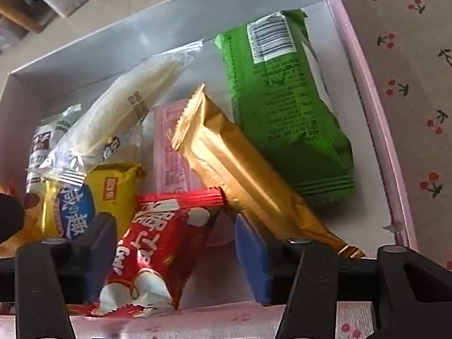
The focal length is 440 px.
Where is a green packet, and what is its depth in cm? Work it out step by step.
Position in the image: (280, 111)
Edges: (240, 129), (327, 99)
Span in the image = √((327 − 240)² + (129 − 99)²) = 92 px
Real span ≈ 4.2 cm
Distance = focal length × real span ÷ span in the image = 440 × 4.2 ÷ 92 = 20.1 cm
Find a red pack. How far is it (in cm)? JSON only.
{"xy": [157, 255], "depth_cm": 16.4}
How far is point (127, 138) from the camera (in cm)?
23.8
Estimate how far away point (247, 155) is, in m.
0.176
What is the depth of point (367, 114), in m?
0.196
